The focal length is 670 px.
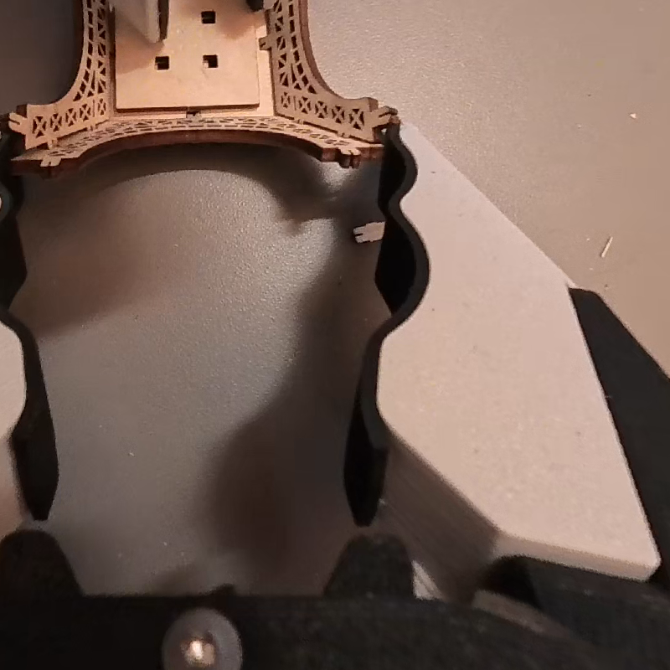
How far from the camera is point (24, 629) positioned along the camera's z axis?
53 mm

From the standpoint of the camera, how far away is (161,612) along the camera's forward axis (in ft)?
0.185

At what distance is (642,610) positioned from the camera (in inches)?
2.71

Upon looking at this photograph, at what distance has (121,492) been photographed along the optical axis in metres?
0.139

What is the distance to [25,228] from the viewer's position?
136mm

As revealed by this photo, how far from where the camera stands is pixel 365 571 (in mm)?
66
